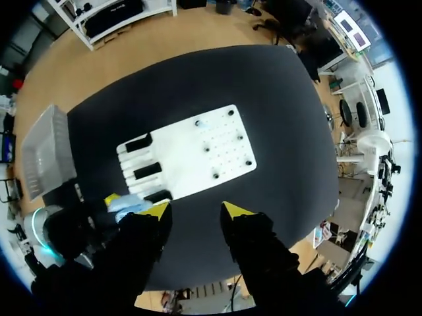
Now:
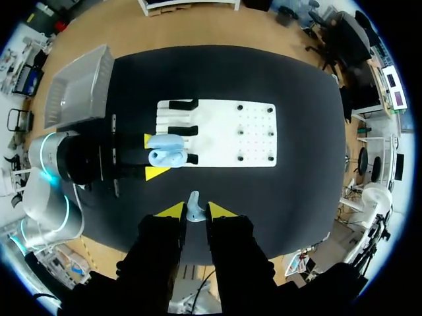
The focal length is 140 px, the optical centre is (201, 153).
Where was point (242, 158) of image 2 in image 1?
[218, 175]
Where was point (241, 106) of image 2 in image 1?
[198, 122]
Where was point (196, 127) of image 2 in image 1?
[158, 163]
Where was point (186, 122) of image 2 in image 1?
[150, 158]
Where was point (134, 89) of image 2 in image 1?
[91, 140]
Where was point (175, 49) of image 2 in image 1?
[116, 84]
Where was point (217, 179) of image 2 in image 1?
[201, 203]
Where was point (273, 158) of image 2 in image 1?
[251, 162]
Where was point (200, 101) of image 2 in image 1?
[153, 133]
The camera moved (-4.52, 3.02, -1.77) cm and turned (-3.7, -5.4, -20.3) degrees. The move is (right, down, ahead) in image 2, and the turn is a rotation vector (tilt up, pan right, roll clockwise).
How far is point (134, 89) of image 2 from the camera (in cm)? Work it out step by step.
Same point in image 1: (91, 140)
Lens distortion: too large to triangulate
Depth ≈ 32.4 cm
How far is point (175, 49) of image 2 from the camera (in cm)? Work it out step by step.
Same point in image 1: (116, 84)
Lens distortion: too large to triangulate
Depth ≈ 31.7 cm
